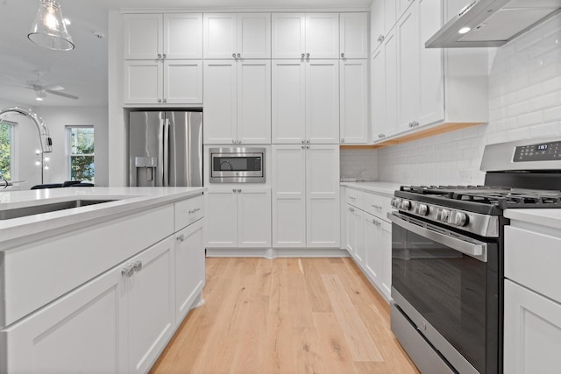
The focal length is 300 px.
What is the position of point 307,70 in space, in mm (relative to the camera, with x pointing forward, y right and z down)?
(3494, 313, -1366)

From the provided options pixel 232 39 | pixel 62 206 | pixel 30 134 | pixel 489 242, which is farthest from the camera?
pixel 30 134

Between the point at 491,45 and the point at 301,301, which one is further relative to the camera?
the point at 301,301

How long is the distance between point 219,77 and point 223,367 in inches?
117

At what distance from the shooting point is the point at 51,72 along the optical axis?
5715mm

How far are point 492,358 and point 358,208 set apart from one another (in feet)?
6.44

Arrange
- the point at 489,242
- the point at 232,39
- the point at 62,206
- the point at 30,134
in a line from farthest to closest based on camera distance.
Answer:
1. the point at 30,134
2. the point at 232,39
3. the point at 62,206
4. the point at 489,242

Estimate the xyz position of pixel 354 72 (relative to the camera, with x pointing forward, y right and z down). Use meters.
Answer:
(3.50, 0.87, -1.35)

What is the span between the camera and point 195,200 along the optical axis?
2.05 metres

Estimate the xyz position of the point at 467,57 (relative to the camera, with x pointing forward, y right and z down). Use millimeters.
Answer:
(1926, 1209, -838)

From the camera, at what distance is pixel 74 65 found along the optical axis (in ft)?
17.4

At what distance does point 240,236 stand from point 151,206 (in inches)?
84.9

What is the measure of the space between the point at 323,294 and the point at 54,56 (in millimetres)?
5631

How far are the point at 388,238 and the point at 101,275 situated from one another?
1.77m

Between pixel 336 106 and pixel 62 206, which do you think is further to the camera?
pixel 336 106

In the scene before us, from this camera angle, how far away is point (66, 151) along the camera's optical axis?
830 cm

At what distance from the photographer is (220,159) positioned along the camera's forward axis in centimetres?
352

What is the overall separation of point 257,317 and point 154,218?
3.55 feet

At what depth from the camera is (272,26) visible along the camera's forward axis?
348cm

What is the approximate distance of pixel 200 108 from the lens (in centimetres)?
356

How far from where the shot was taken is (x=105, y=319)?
1008mm

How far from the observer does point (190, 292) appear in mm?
1960

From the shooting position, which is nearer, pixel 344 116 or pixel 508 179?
pixel 508 179
